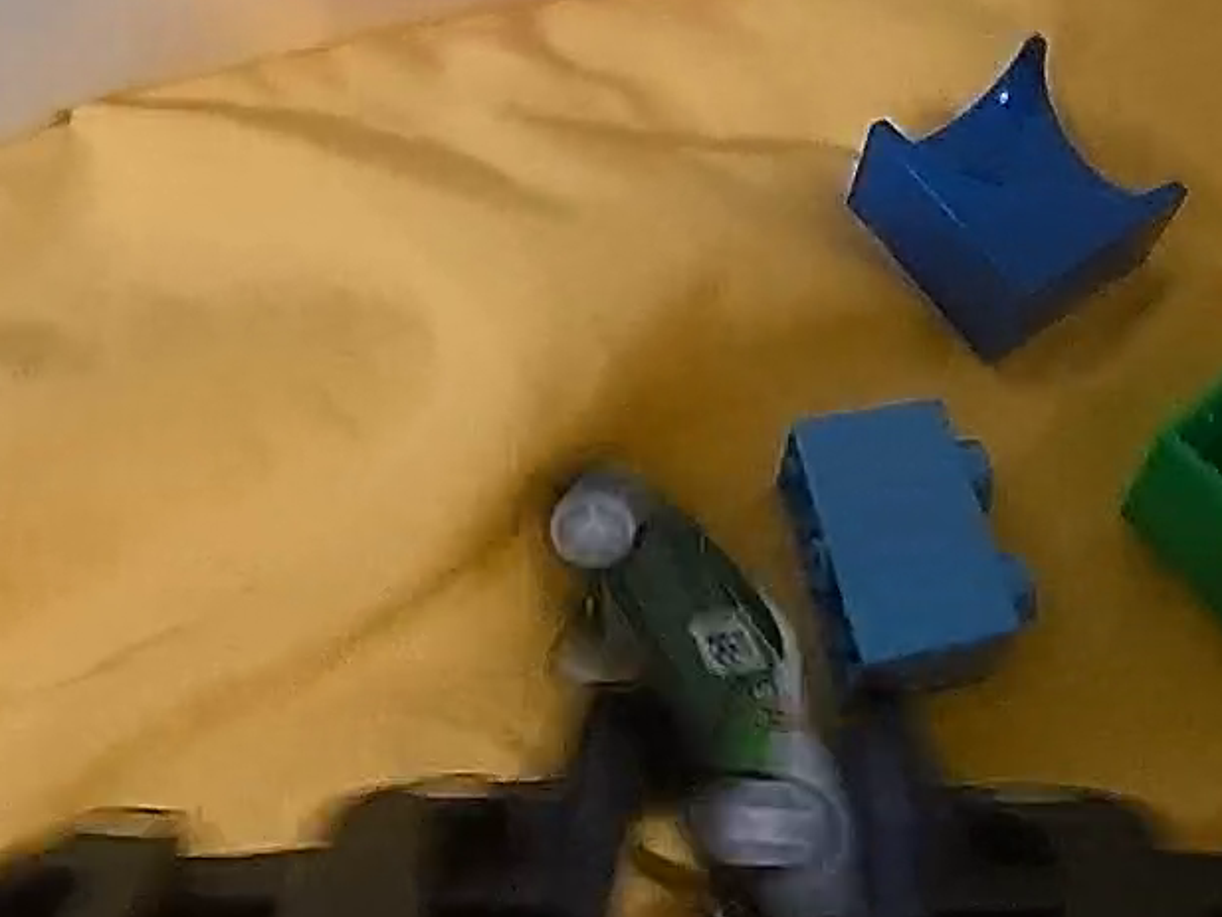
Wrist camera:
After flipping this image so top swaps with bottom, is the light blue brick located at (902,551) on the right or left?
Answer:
right
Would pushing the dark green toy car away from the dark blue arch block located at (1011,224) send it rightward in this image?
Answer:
no
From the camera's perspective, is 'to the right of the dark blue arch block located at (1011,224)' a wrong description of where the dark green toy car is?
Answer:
yes
